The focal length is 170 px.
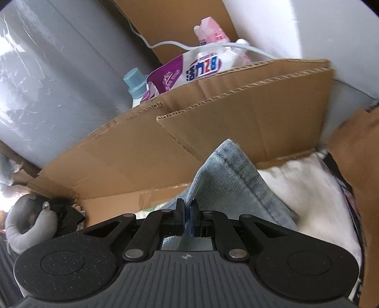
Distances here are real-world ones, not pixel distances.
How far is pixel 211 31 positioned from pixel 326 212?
371 mm

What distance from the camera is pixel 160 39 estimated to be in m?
0.375

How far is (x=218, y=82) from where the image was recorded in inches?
7.69

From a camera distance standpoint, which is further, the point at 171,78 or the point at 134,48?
the point at 134,48

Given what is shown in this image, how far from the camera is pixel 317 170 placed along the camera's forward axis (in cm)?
23.8

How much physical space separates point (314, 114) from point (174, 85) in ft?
0.669

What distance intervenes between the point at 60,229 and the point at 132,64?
0.592 m

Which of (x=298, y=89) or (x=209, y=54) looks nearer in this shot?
(x=298, y=89)

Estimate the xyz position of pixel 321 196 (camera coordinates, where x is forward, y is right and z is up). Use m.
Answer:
(0.223, 0.219, -0.057)

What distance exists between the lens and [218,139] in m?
0.253

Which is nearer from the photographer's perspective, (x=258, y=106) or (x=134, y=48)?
(x=258, y=106)

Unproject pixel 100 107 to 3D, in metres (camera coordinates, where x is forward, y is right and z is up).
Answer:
(0.324, -0.179, 0.112)

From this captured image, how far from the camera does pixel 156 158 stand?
325 millimetres

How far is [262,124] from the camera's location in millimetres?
217

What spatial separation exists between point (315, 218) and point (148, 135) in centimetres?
30.3

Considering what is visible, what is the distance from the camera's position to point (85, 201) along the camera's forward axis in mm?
589

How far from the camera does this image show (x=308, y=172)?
9.70 inches

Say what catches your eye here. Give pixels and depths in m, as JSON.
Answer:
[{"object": "pale bedding", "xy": [306, 187], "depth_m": 0.242}]
